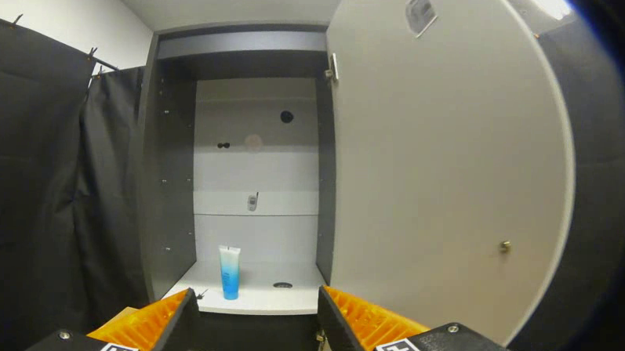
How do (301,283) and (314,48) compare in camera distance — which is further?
(301,283)

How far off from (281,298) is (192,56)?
0.610 meters

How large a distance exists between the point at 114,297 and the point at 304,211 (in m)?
0.927

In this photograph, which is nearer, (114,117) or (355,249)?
(355,249)

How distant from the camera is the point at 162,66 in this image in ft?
1.405

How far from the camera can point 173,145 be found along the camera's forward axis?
518mm

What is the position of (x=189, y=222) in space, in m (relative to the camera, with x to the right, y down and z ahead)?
(-0.322, 0.143, 0.614)

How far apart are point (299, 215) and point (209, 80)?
0.534 m

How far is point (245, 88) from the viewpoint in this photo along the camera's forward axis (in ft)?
2.312

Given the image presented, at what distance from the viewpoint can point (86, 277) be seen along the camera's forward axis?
68.7 cm

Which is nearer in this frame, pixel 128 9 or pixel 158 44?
pixel 158 44

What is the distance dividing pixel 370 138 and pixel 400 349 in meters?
0.285

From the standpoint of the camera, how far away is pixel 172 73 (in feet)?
1.574

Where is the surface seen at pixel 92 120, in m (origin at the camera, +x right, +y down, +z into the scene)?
(-1.015, -0.322, 0.855)

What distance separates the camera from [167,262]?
0.451 m

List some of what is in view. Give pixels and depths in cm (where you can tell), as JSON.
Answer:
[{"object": "cabinet", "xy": [255, 165], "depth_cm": 69.6}, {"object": "small knob", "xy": [505, 247]}, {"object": "white shelf", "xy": [263, 297], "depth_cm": 48.3}]

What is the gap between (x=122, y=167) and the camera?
0.863 metres

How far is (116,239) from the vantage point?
785mm
